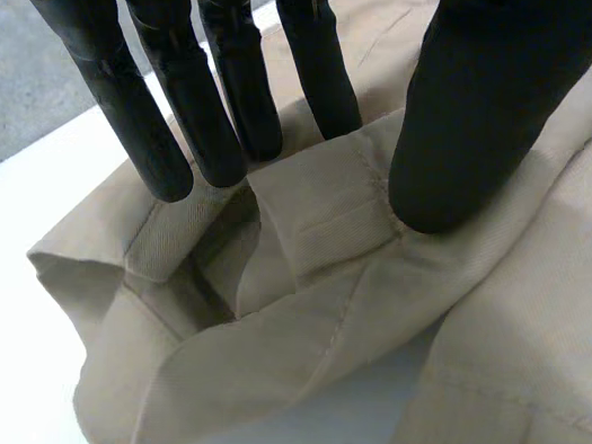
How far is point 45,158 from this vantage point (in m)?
0.47

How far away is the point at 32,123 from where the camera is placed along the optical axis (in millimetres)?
538

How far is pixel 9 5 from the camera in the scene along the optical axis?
1.603 ft

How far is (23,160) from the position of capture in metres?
0.50

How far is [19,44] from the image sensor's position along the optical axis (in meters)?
0.51
